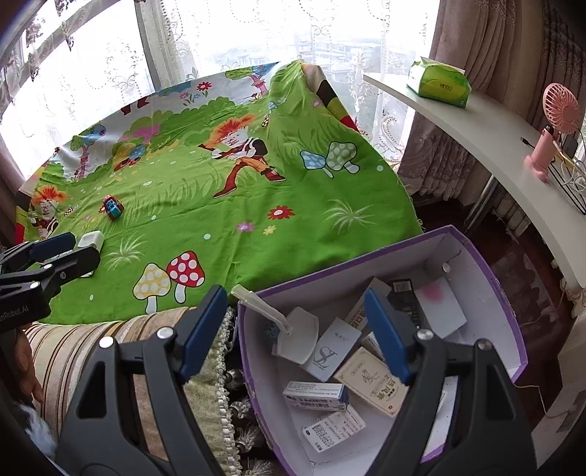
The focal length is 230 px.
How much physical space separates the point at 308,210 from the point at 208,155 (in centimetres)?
26.7

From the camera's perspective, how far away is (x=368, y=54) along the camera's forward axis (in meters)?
0.543

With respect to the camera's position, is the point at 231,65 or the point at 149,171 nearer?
the point at 149,171

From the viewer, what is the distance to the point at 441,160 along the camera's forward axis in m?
0.827

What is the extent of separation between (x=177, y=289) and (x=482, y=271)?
1.312 feet

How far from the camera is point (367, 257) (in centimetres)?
24.9

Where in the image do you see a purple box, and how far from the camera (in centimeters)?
(473, 281), 24.2 centimeters

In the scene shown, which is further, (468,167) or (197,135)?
(468,167)

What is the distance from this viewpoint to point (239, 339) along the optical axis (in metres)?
0.195

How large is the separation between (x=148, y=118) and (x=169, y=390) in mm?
699

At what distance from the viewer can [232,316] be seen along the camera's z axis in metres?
0.224

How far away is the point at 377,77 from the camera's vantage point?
1.553 ft

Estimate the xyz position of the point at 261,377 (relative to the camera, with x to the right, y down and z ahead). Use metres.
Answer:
(-0.037, 0.160, 0.200)

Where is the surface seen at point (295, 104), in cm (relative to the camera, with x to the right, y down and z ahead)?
(-0.2, -24.1, 39.5)

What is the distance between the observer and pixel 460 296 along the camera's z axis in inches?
10.60

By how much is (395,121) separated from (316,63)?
1.446ft

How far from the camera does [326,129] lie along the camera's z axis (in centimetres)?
35.0

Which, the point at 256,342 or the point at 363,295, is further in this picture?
the point at 363,295
